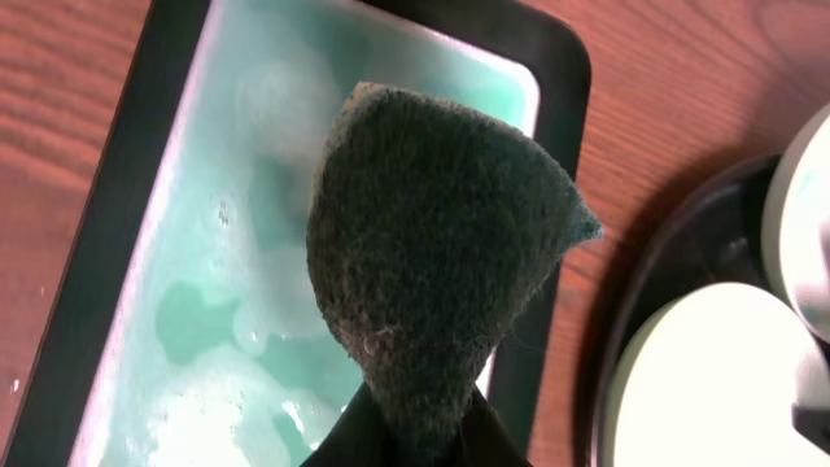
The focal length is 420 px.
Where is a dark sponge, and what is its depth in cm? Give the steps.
Pixel: (450, 214)
Edges: (345, 348), (504, 124)
Size in pixels = √((504 − 345)² + (348 − 124)²) = 275 px
Actual size ≈ 4.9 cm
Depth = focal length × actual size ÷ size in pixels = 420 × 4.9 ÷ 275 = 7.5 cm
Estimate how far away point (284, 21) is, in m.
0.199
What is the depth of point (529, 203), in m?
0.074
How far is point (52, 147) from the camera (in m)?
0.172
